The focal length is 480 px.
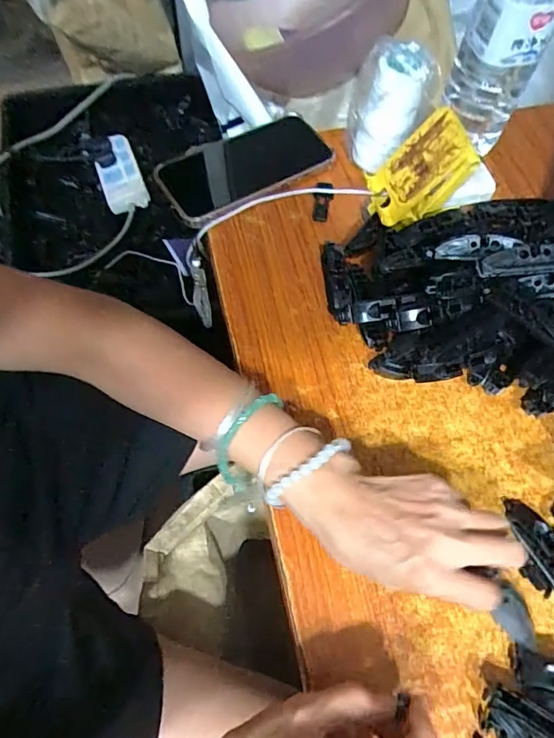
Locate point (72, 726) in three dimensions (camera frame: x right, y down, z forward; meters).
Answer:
(-0.162, 0.284, 0.384)

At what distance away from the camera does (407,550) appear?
10.76 inches

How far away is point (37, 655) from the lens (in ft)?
1.284

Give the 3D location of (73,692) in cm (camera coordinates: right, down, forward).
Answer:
(-16.4, 26.0, 38.9)

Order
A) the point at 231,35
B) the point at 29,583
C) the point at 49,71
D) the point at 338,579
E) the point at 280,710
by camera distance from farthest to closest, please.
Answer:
the point at 49,71, the point at 231,35, the point at 29,583, the point at 338,579, the point at 280,710

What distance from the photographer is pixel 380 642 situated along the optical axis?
0.311 metres

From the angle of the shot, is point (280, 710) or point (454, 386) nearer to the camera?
point (280, 710)

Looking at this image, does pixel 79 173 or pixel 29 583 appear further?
pixel 79 173

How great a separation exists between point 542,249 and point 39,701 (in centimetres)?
51.6

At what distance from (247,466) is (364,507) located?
0.268ft

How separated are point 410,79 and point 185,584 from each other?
0.573 m

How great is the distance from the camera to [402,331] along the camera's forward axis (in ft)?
1.229

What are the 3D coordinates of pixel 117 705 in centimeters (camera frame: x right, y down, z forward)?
(-13.0, 27.5, 39.6)

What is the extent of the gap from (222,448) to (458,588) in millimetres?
162

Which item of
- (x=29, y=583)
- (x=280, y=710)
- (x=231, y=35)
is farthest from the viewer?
(x=231, y=35)

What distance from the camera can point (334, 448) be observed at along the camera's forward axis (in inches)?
12.30

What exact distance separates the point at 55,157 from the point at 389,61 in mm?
755

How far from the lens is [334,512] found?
298 millimetres

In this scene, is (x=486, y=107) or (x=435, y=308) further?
(x=486, y=107)

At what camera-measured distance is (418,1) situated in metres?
0.601

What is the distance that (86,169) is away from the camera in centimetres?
92.0

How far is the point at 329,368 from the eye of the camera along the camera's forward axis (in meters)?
0.397

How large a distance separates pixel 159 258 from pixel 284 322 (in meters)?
0.465
